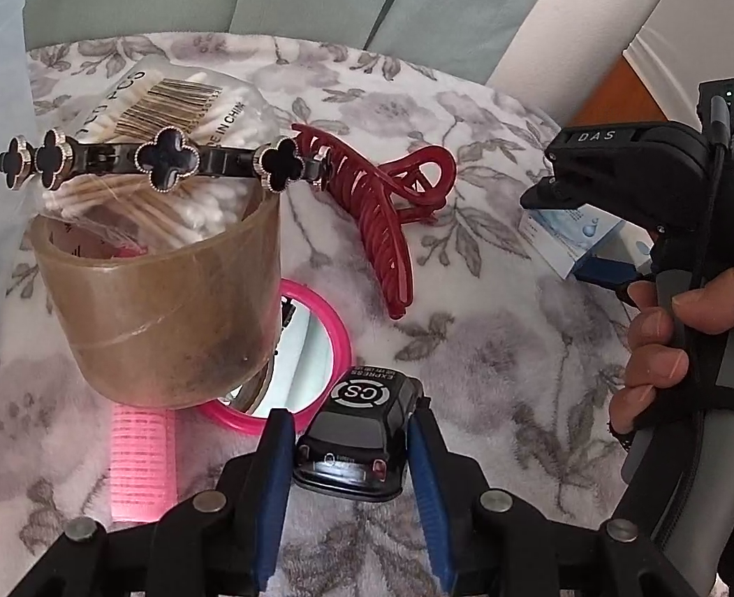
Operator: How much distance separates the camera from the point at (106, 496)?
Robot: Roughly 0.122 meters.
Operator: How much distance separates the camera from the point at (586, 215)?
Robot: Roughly 0.239 meters.
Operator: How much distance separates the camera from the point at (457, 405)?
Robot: Roughly 0.184 meters.
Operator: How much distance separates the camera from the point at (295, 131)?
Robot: Roughly 0.227 meters.
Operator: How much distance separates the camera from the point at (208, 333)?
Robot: Roughly 0.118 meters.
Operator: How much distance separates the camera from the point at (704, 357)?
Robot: Roughly 0.103 meters.
